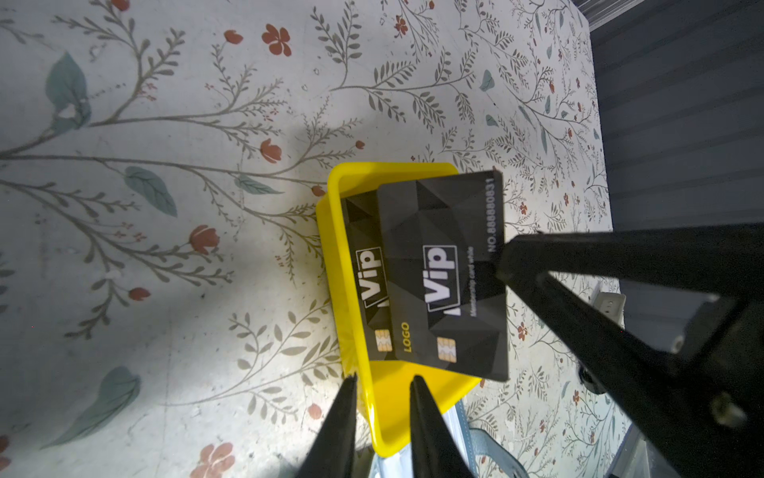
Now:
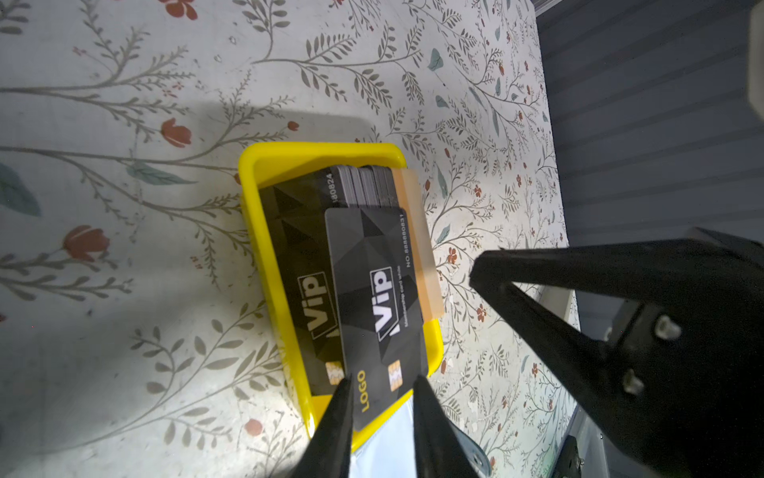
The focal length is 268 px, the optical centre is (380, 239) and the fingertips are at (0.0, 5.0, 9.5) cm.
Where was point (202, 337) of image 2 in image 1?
[280, 326]
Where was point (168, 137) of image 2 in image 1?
[265, 154]
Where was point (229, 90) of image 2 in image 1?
[311, 114]
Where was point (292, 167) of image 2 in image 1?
[364, 183]
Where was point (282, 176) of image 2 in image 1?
[354, 190]
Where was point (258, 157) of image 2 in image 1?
[343, 173]
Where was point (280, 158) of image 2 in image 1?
[358, 175]
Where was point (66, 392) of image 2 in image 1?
[183, 358]
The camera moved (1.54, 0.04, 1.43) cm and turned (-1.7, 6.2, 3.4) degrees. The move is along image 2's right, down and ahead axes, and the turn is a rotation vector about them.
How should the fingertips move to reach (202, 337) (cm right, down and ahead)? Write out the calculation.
Same point in image 1: (280, 326)
Lens distortion: small
Corrected for the turn = (280, 326) rotated by (1.7, -6.2, -3.4) degrees = (252, 328)
Parallax in x = 252 - 202 = 50 px
Pixels from centre = 252 - 380 = -128 px
Depth = (focal length * move right - pixels from centre * move ahead) / parallax = (268 * 1.54 - (-128) * 1.43) / 50 = (412.72 - (-183.04)) / 50 = 595.76 / 50 = 11.9 cm
Right of the camera ≈ -7.9 cm
Down from the camera ≈ 4.1 cm
From the fingertips = (right, down, depth) - fingertips = (-7.9, 4.1, 11.9) - (0.0, 5.0, 9.5) = (-7.9, -0.9, 2.4) cm
Between the fingers? no
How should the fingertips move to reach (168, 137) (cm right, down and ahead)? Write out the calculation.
Same point in image 1: (265, 154)
Lens distortion: small
Corrected for the turn = (265, 154) rotated by (1.7, -6.2, -3.4) degrees = (222, 148)
Parallax in x = 222 - 168 = 54 px
Pixels from centre = 222 - 380 = -158 px
Depth = (focal length * move right - pixels from centre * move ahead) / parallax = (268 * 1.54 - (-158) * 1.43) / 54 = (412.72 - (-225.94)) / 54 = 638.66 / 54 = 11.8 cm
Right of the camera ≈ -9.4 cm
Down from the camera ≈ -4.2 cm
From the fingertips = (right, down, depth) - fingertips = (-9.4, -4.2, 11.8) - (0.0, 5.0, 9.5) = (-9.4, -9.2, 2.3) cm
Between the fingers? no
